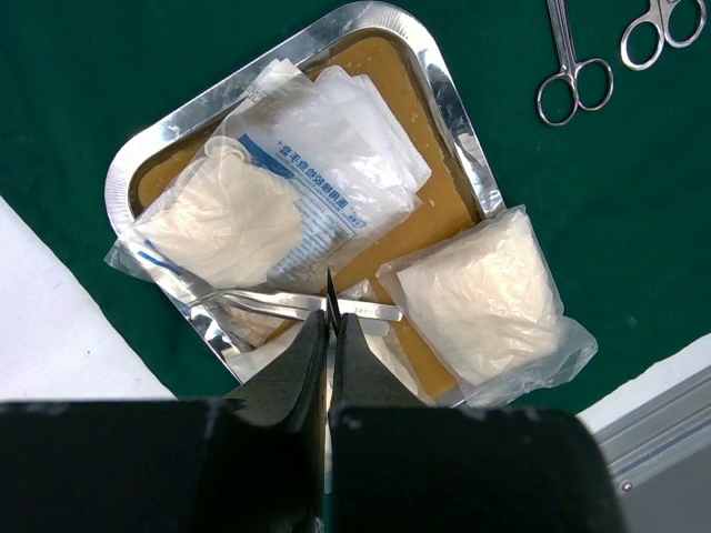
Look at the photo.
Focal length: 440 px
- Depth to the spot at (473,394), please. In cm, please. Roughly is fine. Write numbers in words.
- thirty centimetres
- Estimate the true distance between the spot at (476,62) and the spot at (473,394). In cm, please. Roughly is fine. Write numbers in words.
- twenty-one centimetres
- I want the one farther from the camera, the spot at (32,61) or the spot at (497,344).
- the spot at (497,344)
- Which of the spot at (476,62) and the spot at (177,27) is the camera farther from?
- the spot at (476,62)
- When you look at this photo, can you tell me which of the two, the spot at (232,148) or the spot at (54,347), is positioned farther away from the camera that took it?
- the spot at (54,347)
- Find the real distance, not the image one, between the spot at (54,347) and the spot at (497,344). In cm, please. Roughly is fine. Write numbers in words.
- twenty-seven centimetres
